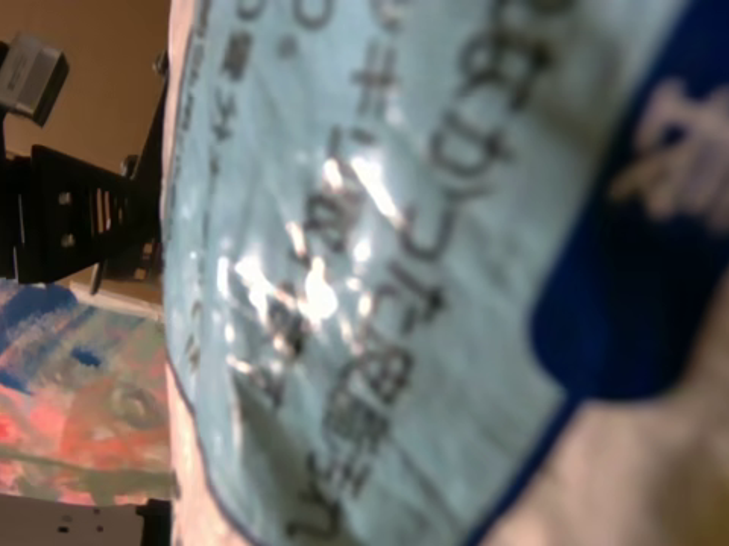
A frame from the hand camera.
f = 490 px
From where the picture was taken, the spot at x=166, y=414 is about 105.3 cm away.
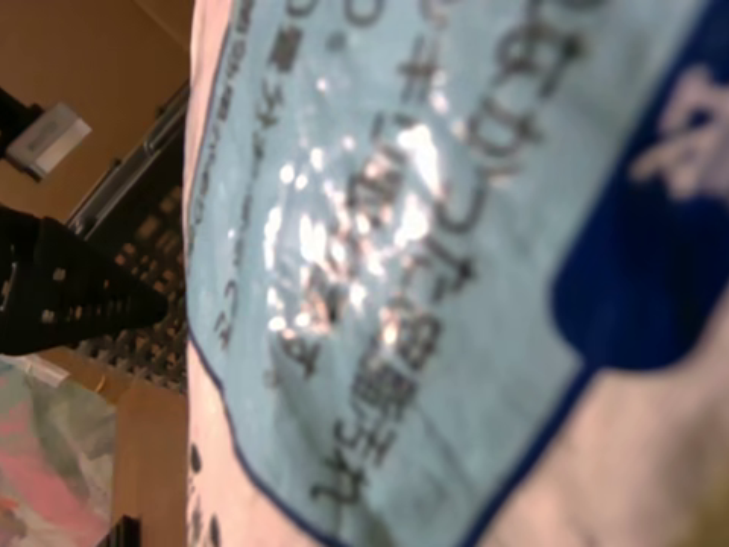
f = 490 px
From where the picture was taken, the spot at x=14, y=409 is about 85.0 cm away.
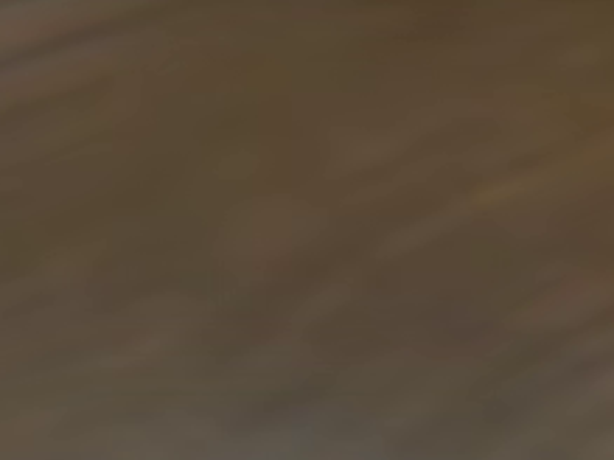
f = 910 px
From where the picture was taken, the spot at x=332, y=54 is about 24.8 cm away.
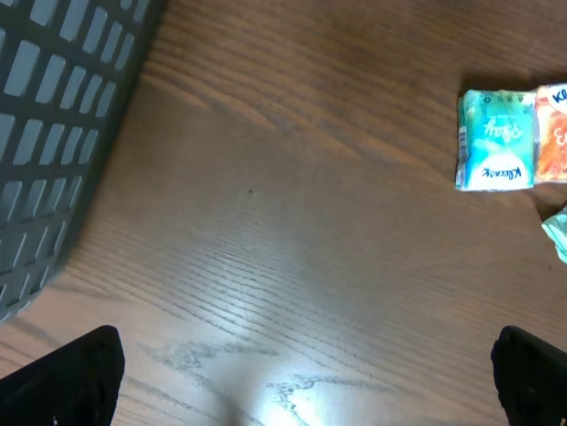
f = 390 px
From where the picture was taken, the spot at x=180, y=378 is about 34.9 cm away.
